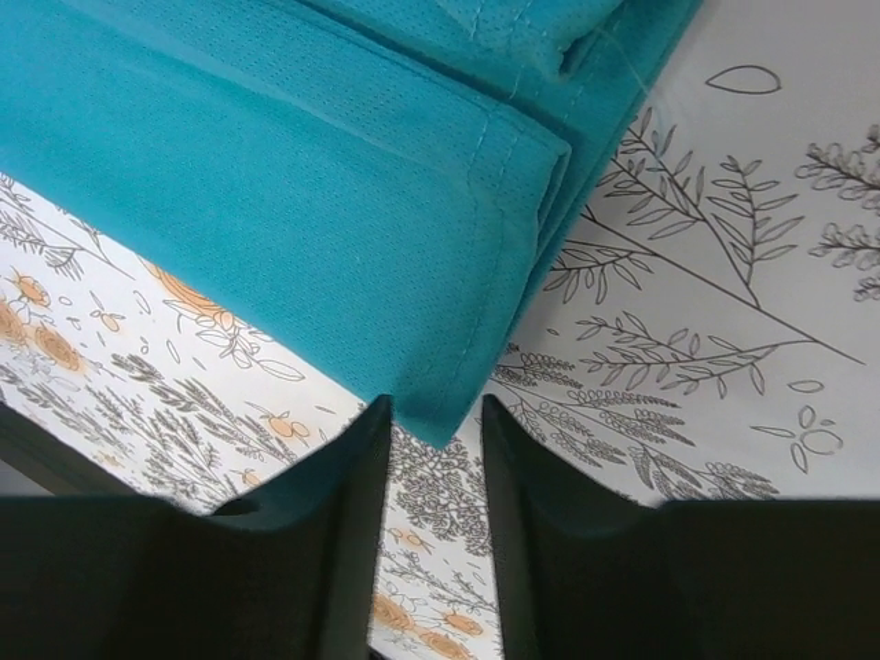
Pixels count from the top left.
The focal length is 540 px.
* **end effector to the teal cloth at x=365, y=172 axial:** 3cm
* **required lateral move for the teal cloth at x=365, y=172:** left
